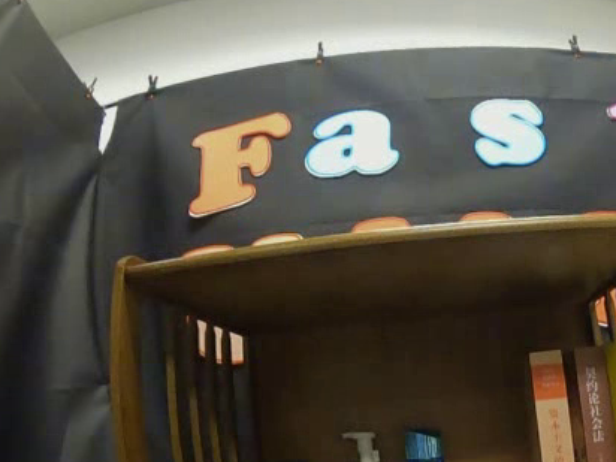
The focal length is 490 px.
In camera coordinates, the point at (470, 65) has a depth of 5.5 ft.
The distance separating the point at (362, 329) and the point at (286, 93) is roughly 4.0 ft.
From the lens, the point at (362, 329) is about 2.6 ft away.
